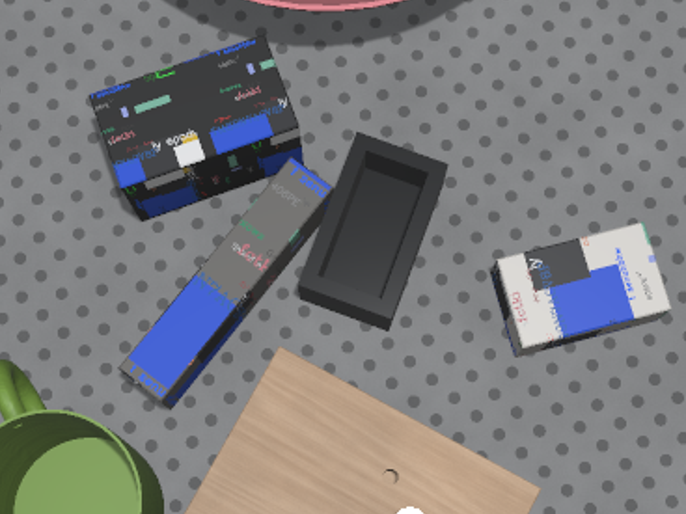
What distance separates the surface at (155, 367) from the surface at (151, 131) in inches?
4.3
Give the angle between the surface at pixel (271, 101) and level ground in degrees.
0
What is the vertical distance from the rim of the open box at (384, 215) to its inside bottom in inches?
1.1
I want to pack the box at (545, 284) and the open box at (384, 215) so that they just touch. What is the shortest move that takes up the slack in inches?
1.5
